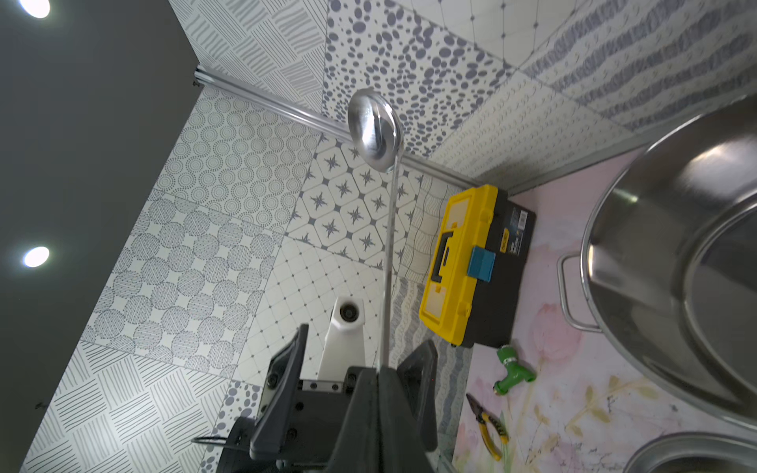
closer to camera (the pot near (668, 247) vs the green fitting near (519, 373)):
pot
